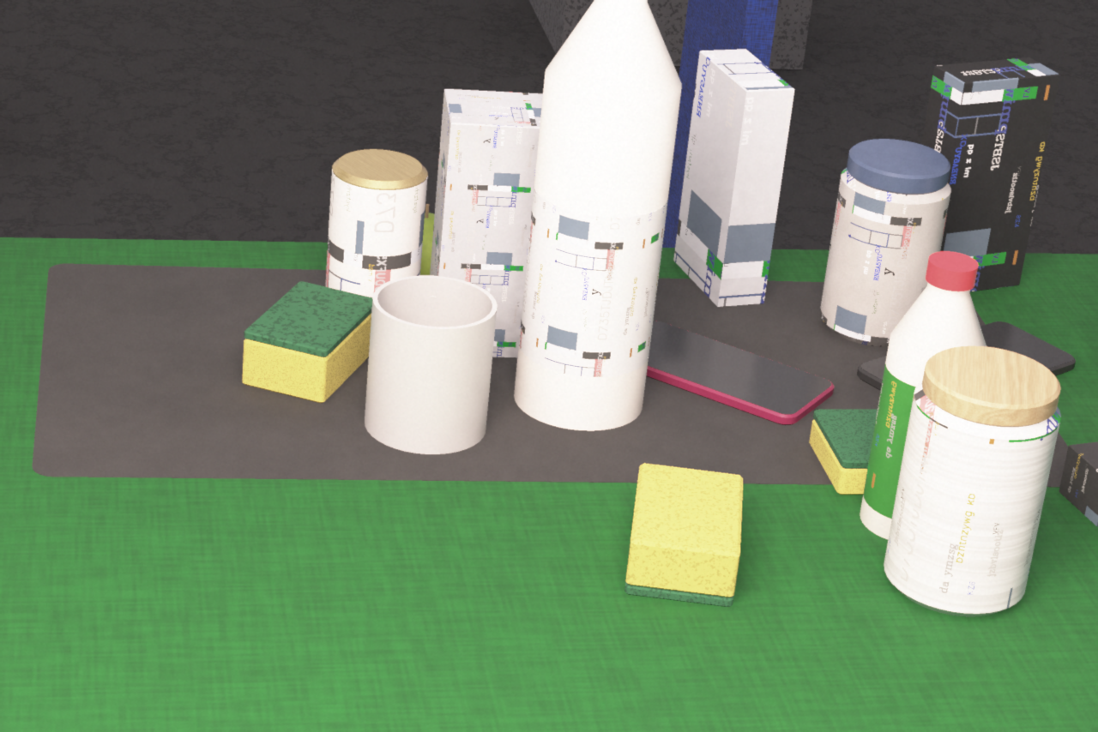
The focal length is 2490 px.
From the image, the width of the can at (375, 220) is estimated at 0.2 feet.
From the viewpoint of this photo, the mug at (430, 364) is 5.2 feet away.
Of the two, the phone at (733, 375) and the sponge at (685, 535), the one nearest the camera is the sponge.
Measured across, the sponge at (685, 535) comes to 0.2 feet.
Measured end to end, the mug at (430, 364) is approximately 0.4 feet.
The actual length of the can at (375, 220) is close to 0.3 feet.
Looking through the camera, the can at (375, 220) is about 5.6 feet away.
